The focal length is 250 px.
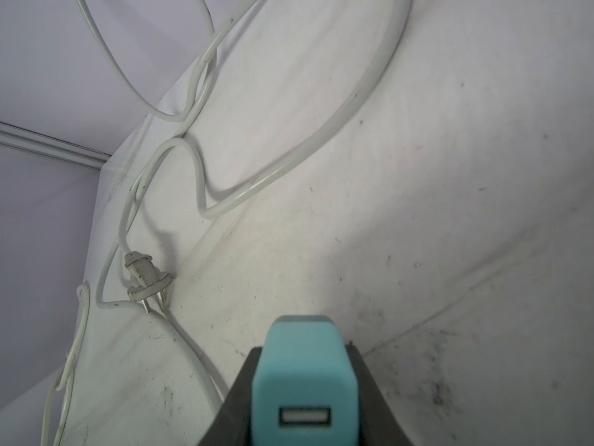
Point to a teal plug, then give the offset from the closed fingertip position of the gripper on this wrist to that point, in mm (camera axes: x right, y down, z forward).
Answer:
[304, 389], offset (1, -11, -35)

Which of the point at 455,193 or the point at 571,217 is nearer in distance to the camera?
the point at 571,217

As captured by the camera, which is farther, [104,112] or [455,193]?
[104,112]

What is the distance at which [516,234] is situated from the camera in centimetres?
7.8

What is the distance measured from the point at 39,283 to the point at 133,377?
1.294 ft

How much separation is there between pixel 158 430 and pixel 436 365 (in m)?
0.23

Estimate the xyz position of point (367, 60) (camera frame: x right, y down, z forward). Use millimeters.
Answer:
(36, -77, 123)

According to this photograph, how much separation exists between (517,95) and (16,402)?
0.74 metres

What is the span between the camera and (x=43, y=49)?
307mm

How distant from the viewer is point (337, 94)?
0.436 feet

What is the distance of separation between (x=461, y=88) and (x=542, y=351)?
0.281 ft

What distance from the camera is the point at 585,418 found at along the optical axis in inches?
2.56

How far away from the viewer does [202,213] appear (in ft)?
0.66

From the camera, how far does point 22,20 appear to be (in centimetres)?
27.3

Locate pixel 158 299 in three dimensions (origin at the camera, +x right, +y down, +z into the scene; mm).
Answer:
(-131, 67, 243)

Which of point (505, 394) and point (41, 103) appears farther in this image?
point (41, 103)

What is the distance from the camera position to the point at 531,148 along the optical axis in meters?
0.08

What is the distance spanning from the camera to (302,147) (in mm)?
141
